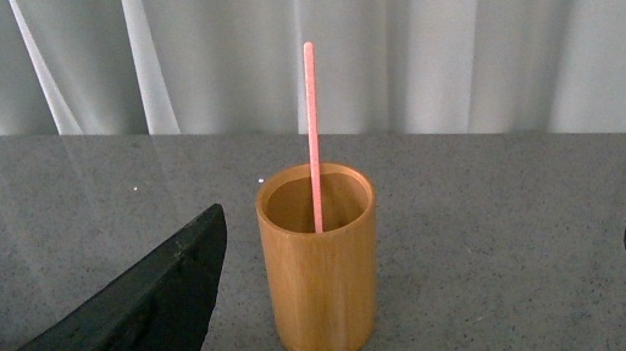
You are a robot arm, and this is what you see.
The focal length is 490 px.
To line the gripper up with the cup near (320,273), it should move 5 centimeters left and 19 centimeters down.
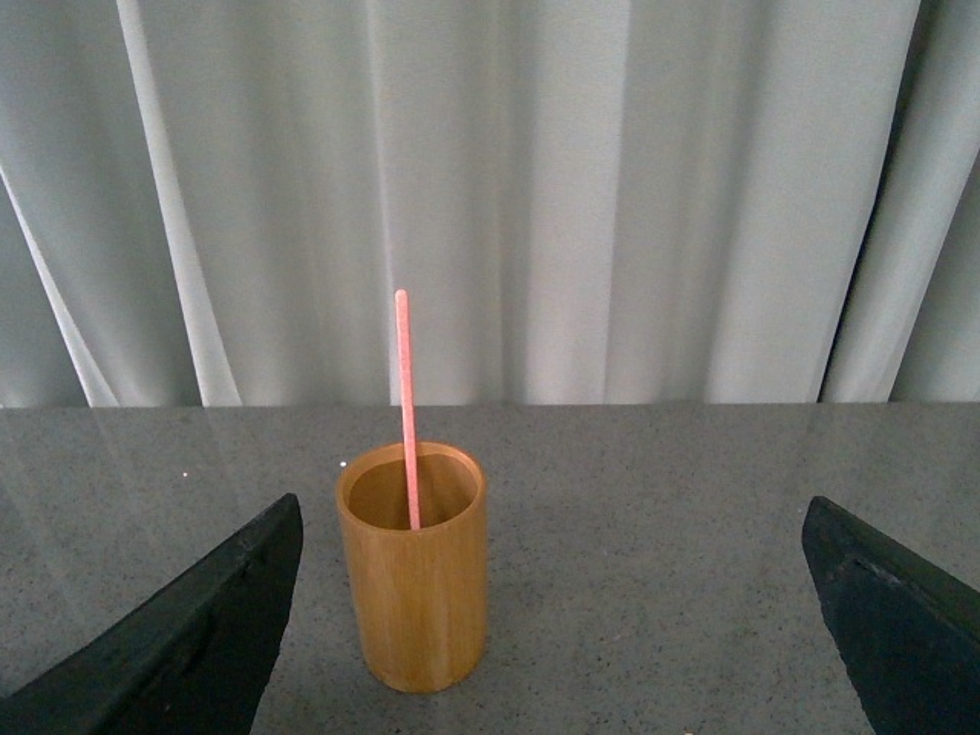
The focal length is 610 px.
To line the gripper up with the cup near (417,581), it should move 5 centimeters left and 19 centimeters down.
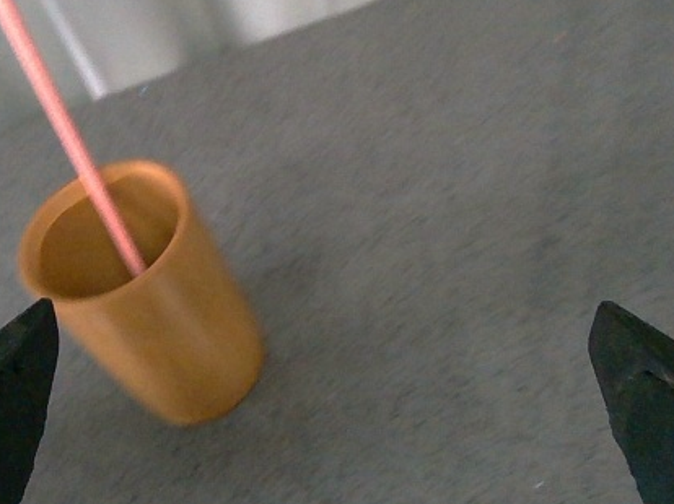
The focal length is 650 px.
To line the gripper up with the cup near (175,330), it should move 5 centimeters left and 14 centimeters down.
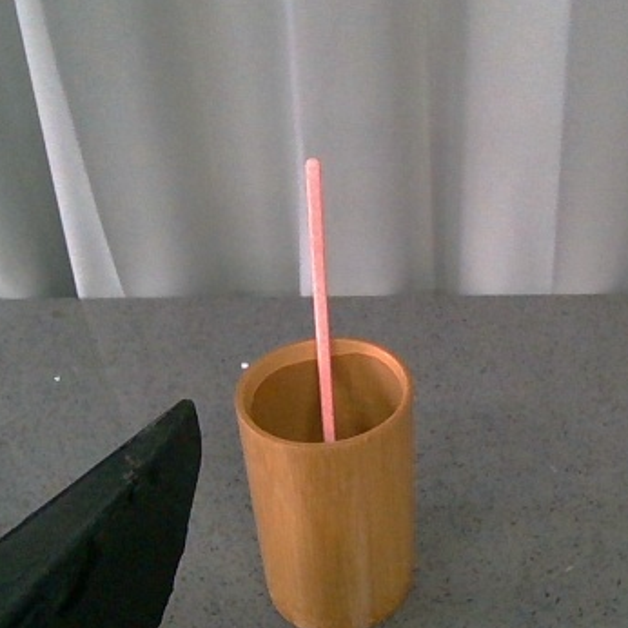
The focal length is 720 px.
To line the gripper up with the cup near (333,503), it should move 5 centimeters left and 19 centimeters down.
